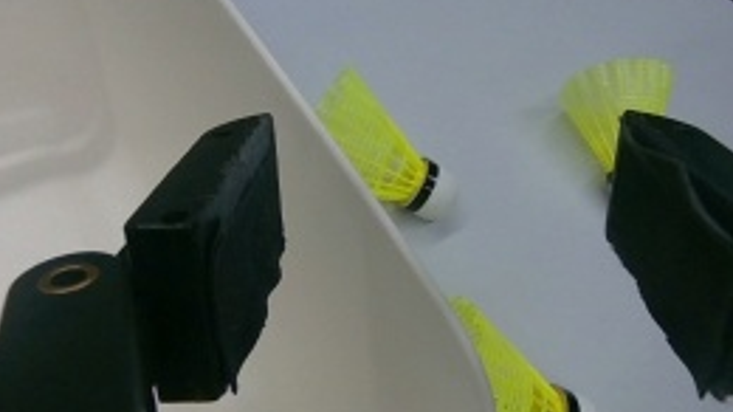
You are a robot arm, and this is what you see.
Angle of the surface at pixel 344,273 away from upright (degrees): 1°
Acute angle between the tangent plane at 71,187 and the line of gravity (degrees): 86°
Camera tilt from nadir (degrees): 37°
